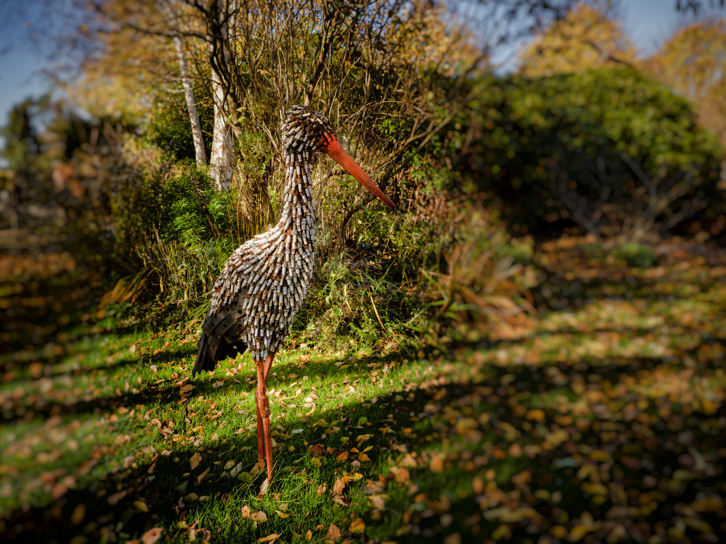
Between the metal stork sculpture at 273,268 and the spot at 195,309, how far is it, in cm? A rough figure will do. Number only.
83
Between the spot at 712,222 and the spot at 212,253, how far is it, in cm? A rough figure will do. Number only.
198
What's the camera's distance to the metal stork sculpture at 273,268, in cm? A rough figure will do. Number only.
126
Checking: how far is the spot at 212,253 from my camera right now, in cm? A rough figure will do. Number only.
189
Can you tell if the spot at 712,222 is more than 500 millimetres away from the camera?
yes
